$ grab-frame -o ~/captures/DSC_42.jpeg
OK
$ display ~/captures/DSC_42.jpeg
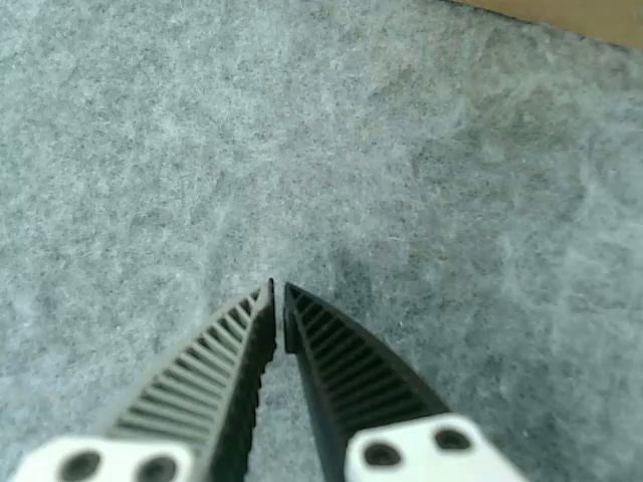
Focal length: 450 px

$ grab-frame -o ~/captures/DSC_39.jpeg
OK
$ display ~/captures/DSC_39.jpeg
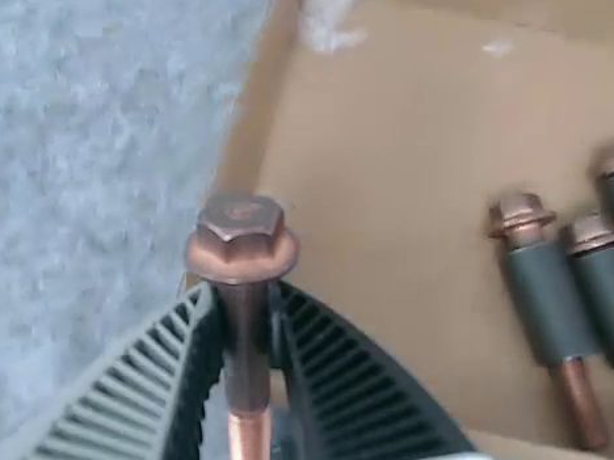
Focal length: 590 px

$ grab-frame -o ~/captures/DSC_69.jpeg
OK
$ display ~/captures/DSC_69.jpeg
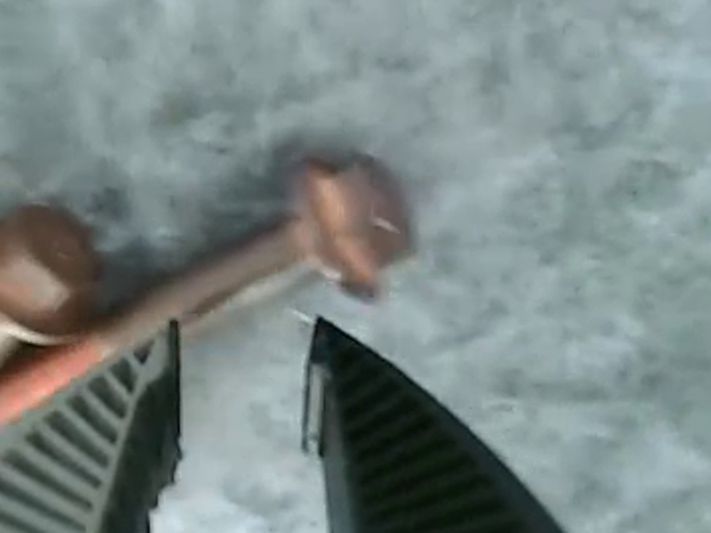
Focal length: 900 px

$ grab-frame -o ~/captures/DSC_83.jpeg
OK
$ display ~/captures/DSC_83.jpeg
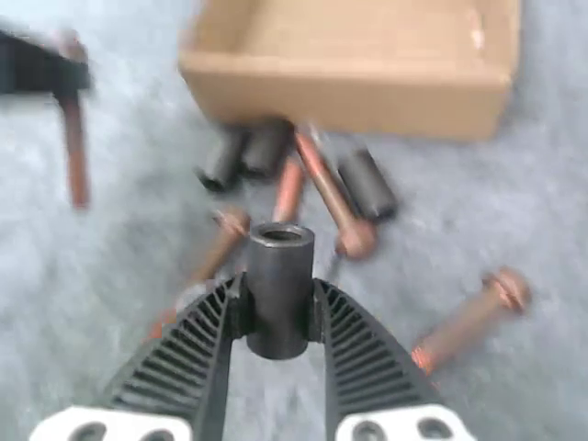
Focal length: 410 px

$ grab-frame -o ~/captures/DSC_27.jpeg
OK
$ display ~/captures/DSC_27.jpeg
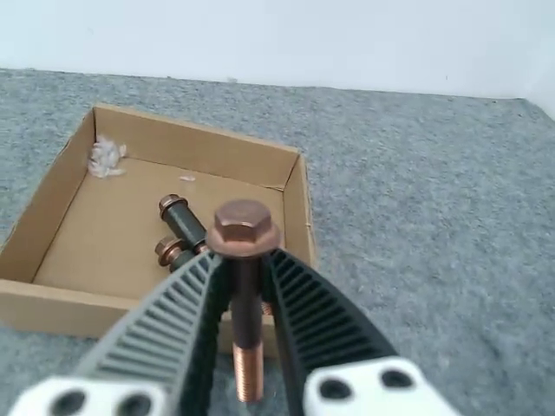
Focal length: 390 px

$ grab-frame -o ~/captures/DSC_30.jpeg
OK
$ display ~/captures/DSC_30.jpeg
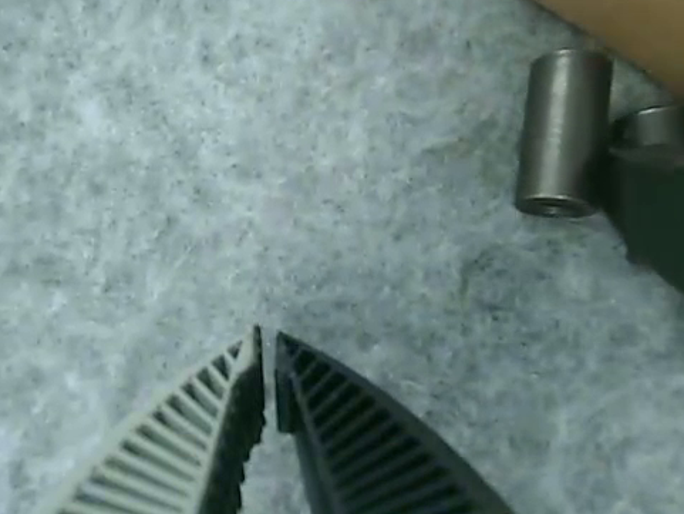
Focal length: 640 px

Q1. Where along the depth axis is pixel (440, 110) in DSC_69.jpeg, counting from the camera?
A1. About 12.1 cm

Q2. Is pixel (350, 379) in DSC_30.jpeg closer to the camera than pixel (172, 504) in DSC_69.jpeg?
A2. Yes

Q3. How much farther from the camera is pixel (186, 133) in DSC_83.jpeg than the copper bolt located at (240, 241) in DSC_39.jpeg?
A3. 14.3 cm

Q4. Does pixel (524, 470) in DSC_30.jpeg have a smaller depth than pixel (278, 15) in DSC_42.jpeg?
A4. Yes

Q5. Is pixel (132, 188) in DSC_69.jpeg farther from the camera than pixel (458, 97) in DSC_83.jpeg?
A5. No

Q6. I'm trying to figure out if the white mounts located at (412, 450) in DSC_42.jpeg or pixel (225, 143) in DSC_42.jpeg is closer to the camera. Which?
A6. The white mounts located at (412, 450) in DSC_42.jpeg

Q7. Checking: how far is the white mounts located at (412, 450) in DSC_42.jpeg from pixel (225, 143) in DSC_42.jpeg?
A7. About 12.7 cm

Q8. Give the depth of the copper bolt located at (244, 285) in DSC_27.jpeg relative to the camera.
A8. About 11.8 cm

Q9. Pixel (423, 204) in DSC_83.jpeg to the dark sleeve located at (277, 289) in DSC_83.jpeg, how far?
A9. About 11.1 cm

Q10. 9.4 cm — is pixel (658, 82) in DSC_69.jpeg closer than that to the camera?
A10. No

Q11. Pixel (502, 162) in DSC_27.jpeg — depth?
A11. About 47.3 cm

